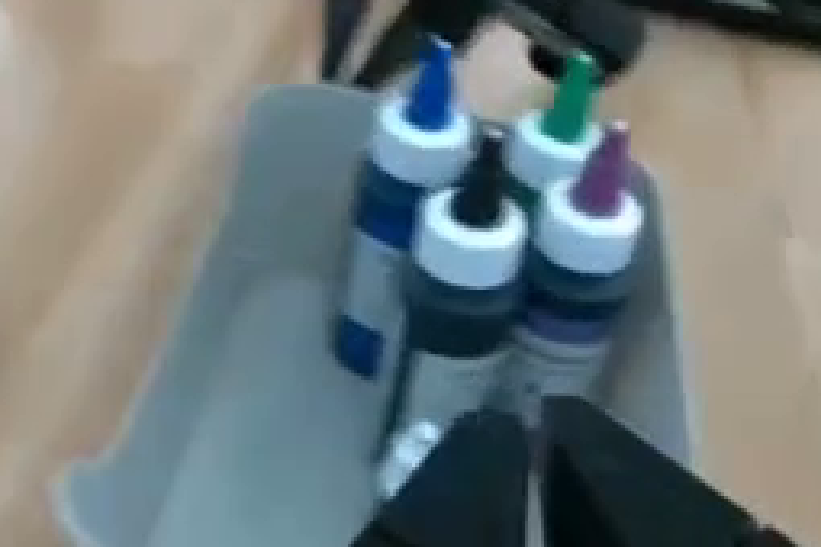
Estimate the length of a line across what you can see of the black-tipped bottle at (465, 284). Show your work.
True size ≈ 3.1 cm
Opposite edges: (406, 276), (520, 292)
Apparent size = √((520 - 406)² + (292 - 276)²) = 115 px
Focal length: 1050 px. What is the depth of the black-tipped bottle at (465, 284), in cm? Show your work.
Distance from the camera = focal length × true size / apparent size = 1050 × 3.1 / 115 = 28.3 cm
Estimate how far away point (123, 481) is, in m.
0.253
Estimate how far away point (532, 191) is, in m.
0.308
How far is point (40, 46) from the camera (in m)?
0.491
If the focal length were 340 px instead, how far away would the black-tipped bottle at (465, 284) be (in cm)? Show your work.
Distance from the camera = focal length × true size / apparent size = 340 × 3.1 / 115 = 9.2 cm
